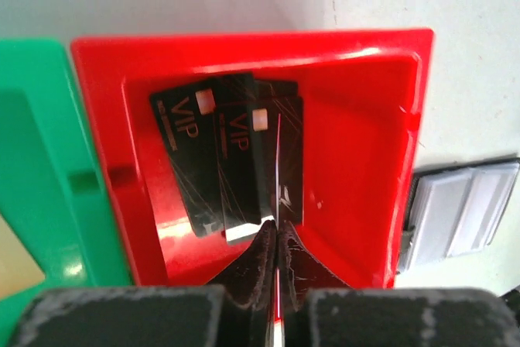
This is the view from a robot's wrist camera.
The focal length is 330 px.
In a per-half count of items, which half's total, left or right, does the red tray seen at (348, 205) not add to?
Answer:
Left.
Would swinging the camera left bring the red tray seen at (348, 205) closer to the middle of the image?
Answer:
No.
